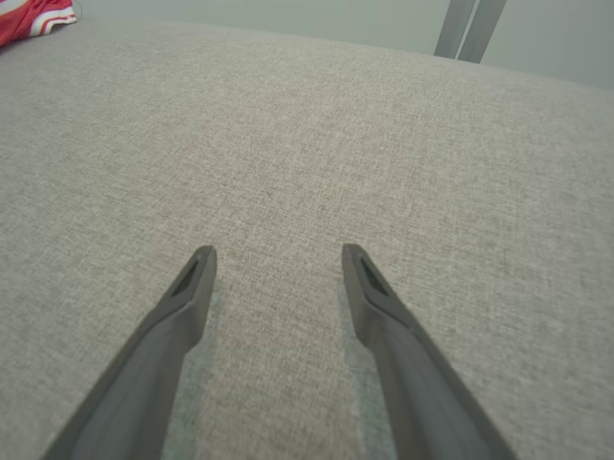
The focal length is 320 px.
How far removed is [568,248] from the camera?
134 millimetres

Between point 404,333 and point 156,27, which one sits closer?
point 404,333

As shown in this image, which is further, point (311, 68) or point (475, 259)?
point (311, 68)

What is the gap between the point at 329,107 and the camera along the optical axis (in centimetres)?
19.6

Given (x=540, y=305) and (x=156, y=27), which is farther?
(x=156, y=27)

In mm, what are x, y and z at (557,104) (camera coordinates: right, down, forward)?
(163, -82, 220)

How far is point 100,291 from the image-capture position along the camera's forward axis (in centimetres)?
11.0

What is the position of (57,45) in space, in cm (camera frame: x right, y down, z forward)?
(-23.7, -17.8, 26.6)

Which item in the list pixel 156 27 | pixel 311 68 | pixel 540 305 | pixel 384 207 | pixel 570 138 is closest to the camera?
pixel 540 305

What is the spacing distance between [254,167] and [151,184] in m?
0.051

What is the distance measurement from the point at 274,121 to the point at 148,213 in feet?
0.298

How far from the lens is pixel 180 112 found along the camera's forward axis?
0.186 m

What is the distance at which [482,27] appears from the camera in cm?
51.4

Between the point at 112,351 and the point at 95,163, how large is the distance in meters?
0.105

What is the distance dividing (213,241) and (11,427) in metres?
0.088

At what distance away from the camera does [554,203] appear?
0.151 m

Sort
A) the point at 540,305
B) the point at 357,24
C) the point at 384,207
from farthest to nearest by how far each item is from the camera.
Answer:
the point at 357,24 > the point at 384,207 > the point at 540,305

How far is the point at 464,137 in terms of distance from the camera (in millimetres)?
181

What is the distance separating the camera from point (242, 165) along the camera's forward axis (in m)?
0.156

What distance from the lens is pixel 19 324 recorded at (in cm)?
10.1

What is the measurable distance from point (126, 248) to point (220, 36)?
254 mm

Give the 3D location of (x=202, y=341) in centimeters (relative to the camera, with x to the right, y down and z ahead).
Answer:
(-3.5, 3.7, 10.1)

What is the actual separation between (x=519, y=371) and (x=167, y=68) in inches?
10.65
